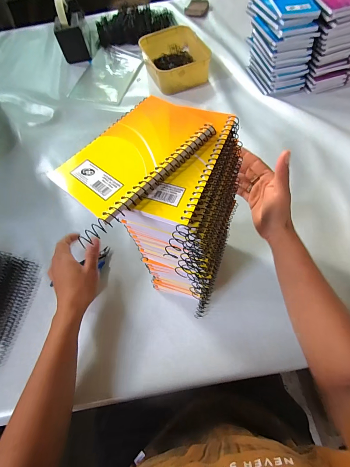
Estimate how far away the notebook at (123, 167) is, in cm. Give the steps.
Edge pixels: (75, 199), (189, 110)
Actual size ≈ 12.7 cm
Size in pixels = sqrt((189 - 75)^2 + (199 - 110)^2) = 145 px
Focal length ≈ 250 px
Depth = focal length * actual size / size in pixels = 250 * 12.7 / 145 = 21.9 cm
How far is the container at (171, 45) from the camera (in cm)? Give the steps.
Edge pixels: (147, 71), (210, 49)
Actual size ≈ 19.0 cm
Size in pixels = sqrt((210 - 147)^2 + (71 - 49)^2) = 67 px
Depth = focal length * actual size / size in pixels = 250 * 19.0 / 67 = 70.9 cm
